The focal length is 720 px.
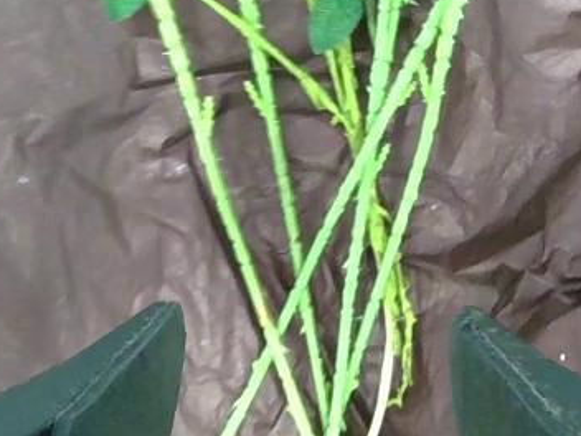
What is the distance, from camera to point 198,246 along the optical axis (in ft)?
0.96

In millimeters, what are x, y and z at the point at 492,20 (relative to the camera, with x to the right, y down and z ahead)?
(78, -75, 271)

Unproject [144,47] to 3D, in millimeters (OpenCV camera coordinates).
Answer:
(-58, -68, 288)

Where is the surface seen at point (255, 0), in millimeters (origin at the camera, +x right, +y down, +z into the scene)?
(-13, -82, 275)

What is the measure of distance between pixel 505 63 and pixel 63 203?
0.616 ft

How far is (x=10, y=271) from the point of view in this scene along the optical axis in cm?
30.9

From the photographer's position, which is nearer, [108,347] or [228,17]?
[108,347]

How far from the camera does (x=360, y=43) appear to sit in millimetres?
278

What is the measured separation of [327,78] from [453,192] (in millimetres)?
67

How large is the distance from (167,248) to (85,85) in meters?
0.07

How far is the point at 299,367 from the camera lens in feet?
0.95

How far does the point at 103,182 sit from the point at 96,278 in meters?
0.04

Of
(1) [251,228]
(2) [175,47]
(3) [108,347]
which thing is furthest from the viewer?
(1) [251,228]

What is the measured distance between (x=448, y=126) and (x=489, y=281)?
6.2cm

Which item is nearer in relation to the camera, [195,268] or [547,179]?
[547,179]

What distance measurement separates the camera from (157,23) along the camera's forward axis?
0.29 meters

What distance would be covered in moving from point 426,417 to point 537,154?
11.5 centimetres

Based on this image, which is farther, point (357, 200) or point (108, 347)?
point (357, 200)

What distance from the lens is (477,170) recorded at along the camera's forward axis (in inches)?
11.10

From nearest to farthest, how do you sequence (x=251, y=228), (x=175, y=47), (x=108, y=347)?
1. (x=108, y=347)
2. (x=175, y=47)
3. (x=251, y=228)

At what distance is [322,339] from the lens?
0.937ft

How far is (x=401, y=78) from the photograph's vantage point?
0.846ft

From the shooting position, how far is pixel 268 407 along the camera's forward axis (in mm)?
293
